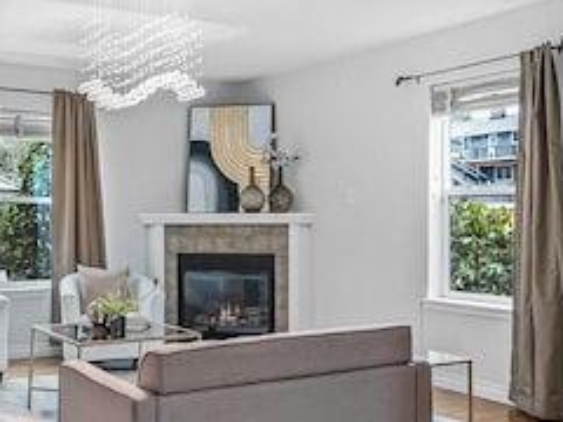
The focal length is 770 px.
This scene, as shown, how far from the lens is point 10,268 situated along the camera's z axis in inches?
252

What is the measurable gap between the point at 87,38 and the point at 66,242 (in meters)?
1.79

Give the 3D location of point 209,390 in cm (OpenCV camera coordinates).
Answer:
(-28, 67, 287)

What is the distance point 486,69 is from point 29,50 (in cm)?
336

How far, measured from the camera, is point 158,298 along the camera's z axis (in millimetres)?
6043

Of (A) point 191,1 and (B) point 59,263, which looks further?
(B) point 59,263

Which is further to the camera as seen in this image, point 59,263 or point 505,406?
point 59,263

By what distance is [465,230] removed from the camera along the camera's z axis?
5.70 m

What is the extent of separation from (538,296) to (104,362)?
3.03 m

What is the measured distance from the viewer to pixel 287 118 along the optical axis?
7.00 m

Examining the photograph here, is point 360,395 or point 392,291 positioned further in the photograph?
point 392,291

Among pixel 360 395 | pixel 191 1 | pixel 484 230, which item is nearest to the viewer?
pixel 360 395

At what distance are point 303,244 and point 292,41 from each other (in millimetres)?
1785

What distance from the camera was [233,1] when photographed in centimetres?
470

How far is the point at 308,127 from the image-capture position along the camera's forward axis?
6.79 meters

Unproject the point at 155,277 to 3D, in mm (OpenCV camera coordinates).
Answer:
(-1126, 593, 6703)

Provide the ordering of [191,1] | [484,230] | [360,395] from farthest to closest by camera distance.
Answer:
[484,230] > [191,1] > [360,395]

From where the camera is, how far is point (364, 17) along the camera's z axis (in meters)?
5.24

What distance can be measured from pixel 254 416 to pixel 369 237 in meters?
3.39

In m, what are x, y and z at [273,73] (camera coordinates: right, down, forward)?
(-0.10, -1.26, 7.09)

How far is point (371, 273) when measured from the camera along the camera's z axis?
6.19 meters

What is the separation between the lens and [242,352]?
2941 mm

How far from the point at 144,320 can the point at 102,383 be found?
7.37 ft
